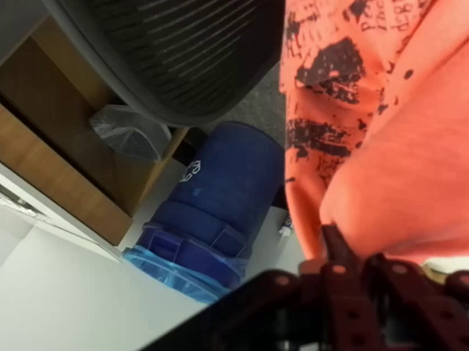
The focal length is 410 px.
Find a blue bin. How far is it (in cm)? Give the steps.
Location: (225, 194)
Edges: (168, 286), (274, 141)
Size in pixels = √((274 − 168)² + (286 − 141)²) = 180 px
True size ≈ 100.1 cm
Distance = focal length × true size ÷ size in pixels = 410 × 100.1 ÷ 180 = 228.0 cm
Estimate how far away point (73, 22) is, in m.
0.28
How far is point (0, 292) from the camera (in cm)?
213.0
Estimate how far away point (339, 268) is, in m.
0.13
